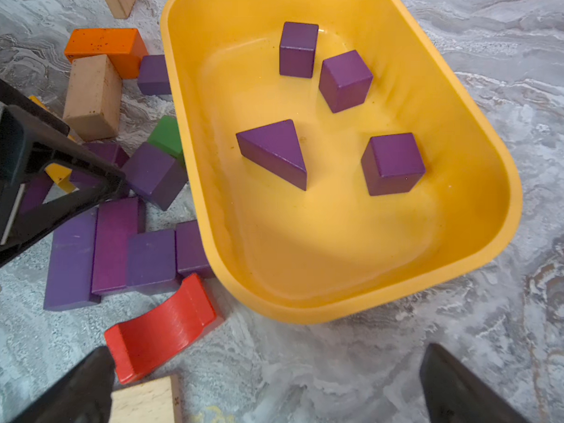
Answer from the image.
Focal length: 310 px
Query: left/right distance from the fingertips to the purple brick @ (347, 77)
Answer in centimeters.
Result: 6.1 centimeters right.
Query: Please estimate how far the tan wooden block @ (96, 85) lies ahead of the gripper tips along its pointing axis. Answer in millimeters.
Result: 192 millimeters.
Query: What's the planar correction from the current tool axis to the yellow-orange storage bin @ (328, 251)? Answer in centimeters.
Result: 4.3 centimeters right, 4.3 centimeters down.
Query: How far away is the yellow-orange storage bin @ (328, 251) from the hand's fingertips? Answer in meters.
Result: 0.123 meters.
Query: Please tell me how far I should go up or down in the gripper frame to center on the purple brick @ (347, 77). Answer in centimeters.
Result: 5.0 centimeters up.
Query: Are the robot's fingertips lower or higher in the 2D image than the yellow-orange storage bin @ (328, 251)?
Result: Lower.
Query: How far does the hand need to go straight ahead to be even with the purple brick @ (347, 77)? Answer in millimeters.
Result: 181 millimeters.
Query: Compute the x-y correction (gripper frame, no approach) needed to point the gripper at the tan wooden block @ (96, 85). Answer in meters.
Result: 0.134 meters left, 0.043 meters up.
